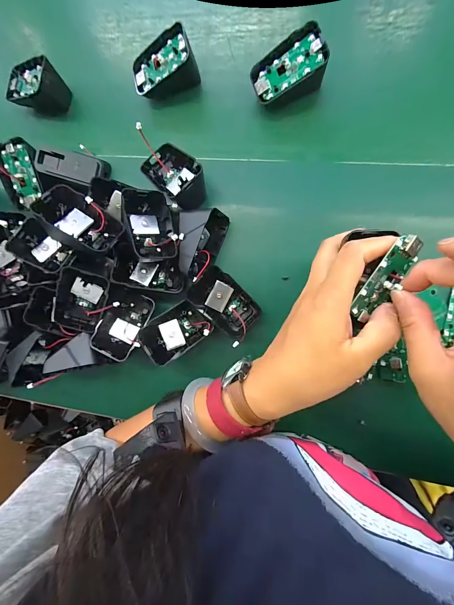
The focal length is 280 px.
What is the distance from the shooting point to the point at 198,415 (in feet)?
0.78

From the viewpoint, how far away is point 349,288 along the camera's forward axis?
0.603 feet

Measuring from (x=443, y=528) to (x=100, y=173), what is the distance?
1.426 ft

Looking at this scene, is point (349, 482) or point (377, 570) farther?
point (349, 482)

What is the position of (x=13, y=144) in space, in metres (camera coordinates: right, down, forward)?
(-0.225, -0.166, 0.297)

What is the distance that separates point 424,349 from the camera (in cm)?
17.4

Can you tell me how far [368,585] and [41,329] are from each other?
0.33 meters

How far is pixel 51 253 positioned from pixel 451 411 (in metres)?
0.35

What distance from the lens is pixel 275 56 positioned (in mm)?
273

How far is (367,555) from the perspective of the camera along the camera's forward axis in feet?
0.50

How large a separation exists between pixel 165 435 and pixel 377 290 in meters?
0.18

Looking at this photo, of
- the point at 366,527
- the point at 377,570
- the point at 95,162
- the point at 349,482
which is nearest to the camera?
the point at 377,570

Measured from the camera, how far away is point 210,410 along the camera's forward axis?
8.95 inches

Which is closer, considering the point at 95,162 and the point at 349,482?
the point at 349,482

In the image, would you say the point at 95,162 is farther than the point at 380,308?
Yes

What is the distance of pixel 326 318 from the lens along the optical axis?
0.602ft

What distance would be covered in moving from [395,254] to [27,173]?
14.41 inches

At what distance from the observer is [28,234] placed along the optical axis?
285mm

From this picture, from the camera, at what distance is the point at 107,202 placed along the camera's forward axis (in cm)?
28.3

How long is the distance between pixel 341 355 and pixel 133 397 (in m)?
0.25

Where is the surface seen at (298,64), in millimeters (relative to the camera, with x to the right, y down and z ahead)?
(67, -225, 266)

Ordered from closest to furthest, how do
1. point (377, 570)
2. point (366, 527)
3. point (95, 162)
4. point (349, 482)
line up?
point (377, 570), point (366, 527), point (349, 482), point (95, 162)

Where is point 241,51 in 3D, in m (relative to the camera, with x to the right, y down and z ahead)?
(0.015, -0.272, 0.305)
